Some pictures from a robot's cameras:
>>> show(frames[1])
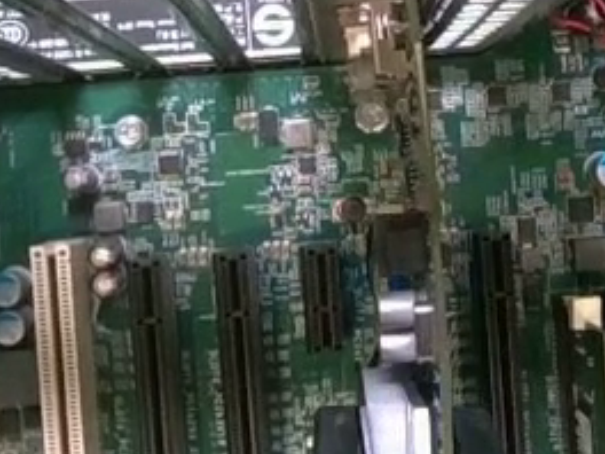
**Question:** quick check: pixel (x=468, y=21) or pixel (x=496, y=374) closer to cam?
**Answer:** pixel (x=468, y=21)

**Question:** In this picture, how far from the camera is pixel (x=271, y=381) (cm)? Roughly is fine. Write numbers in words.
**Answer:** twenty-two centimetres

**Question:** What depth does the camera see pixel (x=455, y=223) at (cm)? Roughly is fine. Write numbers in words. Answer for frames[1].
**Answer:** twenty-two centimetres

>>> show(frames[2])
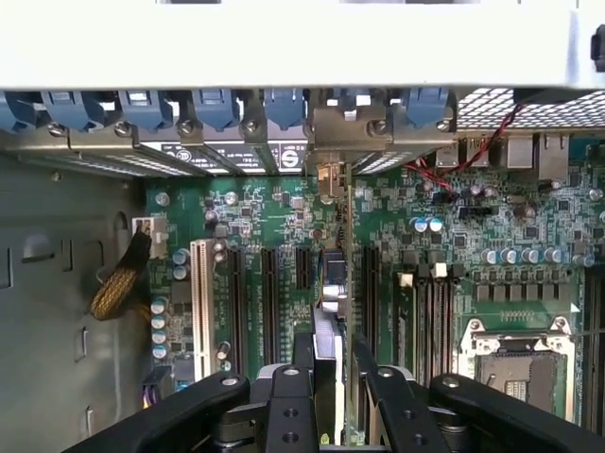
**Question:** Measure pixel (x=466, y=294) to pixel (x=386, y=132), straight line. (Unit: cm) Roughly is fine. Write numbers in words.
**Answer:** sixteen centimetres

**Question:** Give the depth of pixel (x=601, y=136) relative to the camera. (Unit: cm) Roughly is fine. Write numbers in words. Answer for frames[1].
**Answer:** twenty-two centimetres

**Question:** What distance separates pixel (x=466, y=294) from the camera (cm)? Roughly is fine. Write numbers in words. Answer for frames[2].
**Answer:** twenty-three centimetres

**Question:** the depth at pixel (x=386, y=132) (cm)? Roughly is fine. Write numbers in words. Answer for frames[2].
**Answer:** twelve centimetres

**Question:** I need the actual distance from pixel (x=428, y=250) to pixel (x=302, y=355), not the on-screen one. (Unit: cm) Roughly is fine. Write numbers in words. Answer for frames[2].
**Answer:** thirteen centimetres

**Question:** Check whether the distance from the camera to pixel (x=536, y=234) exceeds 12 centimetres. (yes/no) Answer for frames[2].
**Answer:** yes

